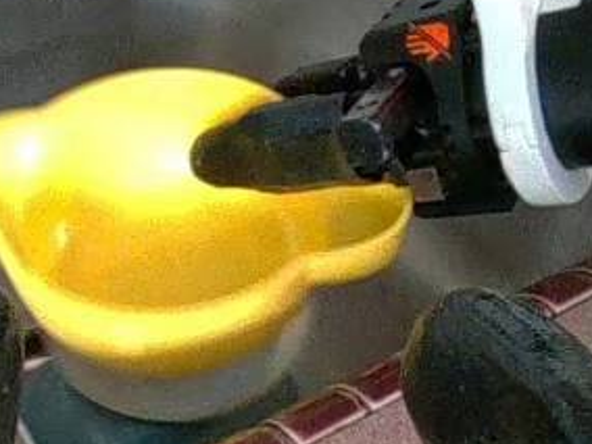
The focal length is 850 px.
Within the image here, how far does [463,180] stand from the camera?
23.4cm

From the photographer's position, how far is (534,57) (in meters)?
0.21

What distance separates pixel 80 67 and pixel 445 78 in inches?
11.40

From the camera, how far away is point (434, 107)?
23.0 cm

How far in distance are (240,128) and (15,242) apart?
80 millimetres

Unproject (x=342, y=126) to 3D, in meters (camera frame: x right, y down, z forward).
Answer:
(0.011, -0.024, 0.223)

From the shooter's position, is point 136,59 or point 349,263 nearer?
point 349,263

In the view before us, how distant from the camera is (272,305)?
0.23m

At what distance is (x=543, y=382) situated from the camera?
0.268 feet

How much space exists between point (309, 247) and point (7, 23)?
24.0cm

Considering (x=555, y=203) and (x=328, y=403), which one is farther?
(x=555, y=203)

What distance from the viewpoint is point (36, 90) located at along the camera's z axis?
1.491 feet

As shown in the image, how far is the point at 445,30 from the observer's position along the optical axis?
22.2cm

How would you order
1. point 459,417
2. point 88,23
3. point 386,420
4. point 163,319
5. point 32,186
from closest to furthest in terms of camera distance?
point 459,417
point 386,420
point 163,319
point 32,186
point 88,23

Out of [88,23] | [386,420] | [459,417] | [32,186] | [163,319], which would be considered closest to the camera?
[459,417]

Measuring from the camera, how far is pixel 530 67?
0.702 feet

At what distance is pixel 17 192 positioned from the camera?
0.27 metres

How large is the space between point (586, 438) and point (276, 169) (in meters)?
0.19

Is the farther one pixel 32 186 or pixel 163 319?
pixel 32 186

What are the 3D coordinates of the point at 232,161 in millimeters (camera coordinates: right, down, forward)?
(-21, -19, 271)

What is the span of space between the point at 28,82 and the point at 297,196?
0.23 meters

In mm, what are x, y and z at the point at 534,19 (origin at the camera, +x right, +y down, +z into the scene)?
(56, -48, 216)

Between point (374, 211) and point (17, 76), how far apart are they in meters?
0.27
